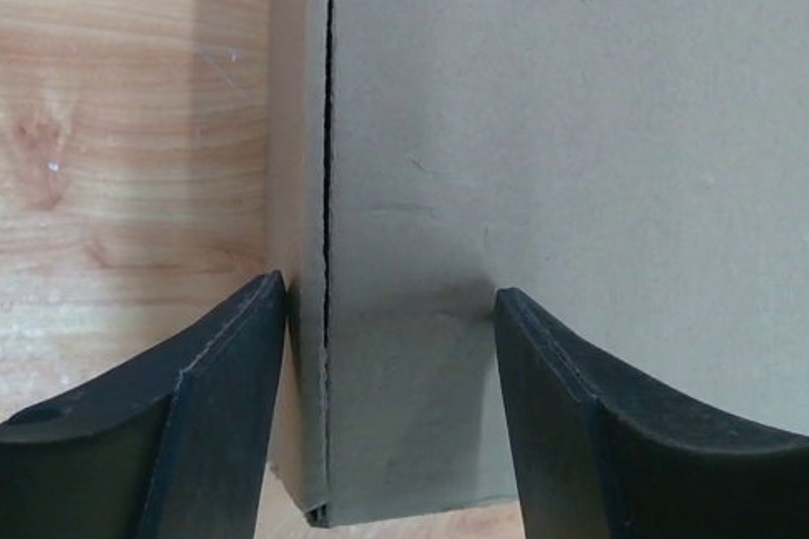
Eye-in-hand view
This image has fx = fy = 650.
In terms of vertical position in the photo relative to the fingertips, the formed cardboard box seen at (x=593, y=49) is further up.
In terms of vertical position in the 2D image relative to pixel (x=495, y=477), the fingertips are further up.
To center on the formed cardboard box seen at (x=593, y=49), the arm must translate right.
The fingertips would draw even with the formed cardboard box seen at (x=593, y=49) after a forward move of 2.3in.
